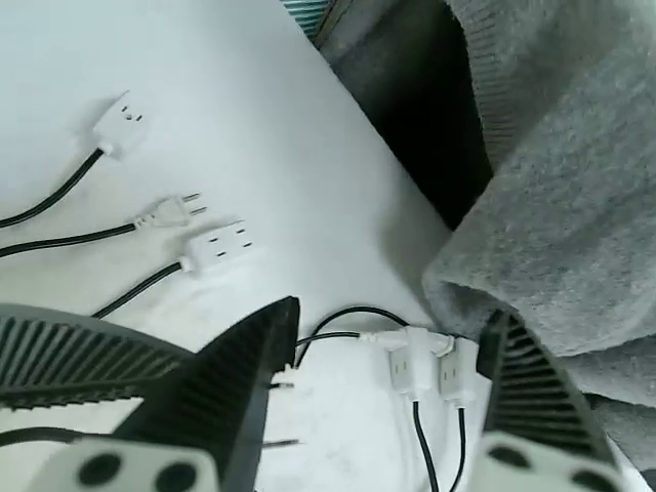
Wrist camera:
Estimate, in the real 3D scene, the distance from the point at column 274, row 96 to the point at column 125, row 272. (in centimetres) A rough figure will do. That's roughly 22 centimetres.
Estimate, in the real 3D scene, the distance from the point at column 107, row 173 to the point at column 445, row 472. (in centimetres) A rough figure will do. That's roughly 33 centimetres.
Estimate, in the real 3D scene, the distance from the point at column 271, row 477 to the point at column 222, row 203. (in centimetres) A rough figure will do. That's roughly 20 centimetres.
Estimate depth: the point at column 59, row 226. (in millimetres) Estimated at 302 millimetres.
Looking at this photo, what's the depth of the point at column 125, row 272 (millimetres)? Around 307 millimetres.
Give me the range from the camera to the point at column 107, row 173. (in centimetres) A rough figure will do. Somewhere near 33 centimetres.
